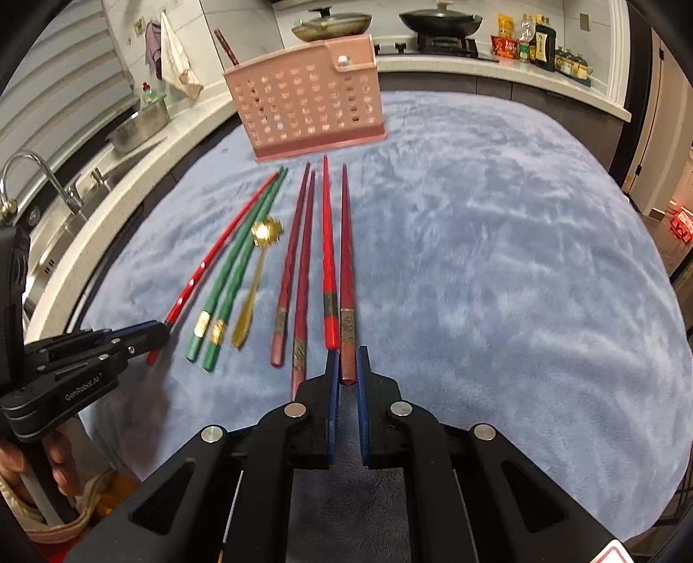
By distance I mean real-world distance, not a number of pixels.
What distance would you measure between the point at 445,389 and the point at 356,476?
0.219ft

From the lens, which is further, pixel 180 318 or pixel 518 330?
pixel 180 318

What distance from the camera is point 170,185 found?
455mm

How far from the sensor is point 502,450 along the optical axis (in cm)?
5.0

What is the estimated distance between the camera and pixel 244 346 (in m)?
0.172

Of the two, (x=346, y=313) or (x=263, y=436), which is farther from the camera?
(x=346, y=313)

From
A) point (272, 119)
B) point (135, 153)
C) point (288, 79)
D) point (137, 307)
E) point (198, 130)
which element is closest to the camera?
point (137, 307)

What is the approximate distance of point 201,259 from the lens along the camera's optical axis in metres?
0.235

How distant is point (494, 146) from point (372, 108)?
15.7cm

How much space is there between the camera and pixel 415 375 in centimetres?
13.8

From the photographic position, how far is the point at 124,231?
0.351m

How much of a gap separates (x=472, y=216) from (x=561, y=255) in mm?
83

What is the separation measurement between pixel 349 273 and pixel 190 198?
28.4 centimetres

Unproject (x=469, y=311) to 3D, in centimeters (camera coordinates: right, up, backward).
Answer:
(7.6, -1.8, -15.4)

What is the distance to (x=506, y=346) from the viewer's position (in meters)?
0.134

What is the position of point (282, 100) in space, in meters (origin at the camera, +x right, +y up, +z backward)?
(-0.079, 0.222, -0.269)

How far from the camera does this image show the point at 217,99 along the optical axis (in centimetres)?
66.7

